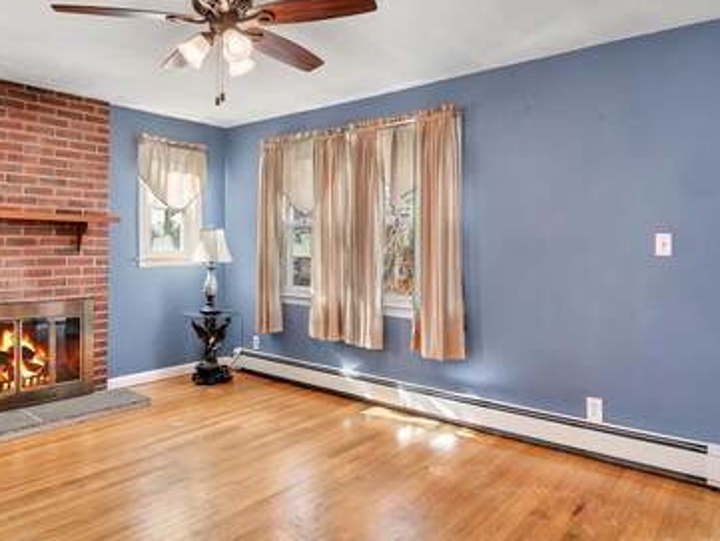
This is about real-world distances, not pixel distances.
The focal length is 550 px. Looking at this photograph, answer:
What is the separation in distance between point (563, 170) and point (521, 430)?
1.68 metres

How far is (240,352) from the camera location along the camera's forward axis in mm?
5399

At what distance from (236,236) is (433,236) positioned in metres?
2.31

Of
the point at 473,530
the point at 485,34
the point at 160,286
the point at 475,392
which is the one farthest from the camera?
the point at 160,286

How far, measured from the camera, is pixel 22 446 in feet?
11.1

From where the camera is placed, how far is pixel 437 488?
9.98ft

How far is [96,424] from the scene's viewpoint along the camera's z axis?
12.5 feet

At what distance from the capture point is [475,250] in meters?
3.93

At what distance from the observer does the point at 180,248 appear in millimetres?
5177

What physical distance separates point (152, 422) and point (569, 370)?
110 inches

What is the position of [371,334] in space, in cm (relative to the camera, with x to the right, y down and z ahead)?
(7, 48, 440)

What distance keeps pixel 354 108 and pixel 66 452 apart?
324 cm

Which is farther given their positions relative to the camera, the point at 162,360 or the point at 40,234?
the point at 162,360

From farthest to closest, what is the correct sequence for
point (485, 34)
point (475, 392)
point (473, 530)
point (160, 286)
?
point (160, 286) > point (475, 392) > point (485, 34) > point (473, 530)

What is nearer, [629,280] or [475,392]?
[629,280]

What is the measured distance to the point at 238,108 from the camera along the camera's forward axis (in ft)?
15.5

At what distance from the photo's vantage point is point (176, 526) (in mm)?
2534

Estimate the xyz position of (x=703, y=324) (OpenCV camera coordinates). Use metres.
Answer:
(1.82, 0.27, 3.17)

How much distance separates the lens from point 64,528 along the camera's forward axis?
2.47 metres

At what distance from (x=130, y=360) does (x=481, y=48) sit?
3743mm

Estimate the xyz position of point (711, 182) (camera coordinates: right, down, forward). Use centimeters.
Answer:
(186, -49, 310)

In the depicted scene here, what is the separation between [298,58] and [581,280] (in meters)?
2.18

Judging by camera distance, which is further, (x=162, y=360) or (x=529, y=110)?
(x=162, y=360)
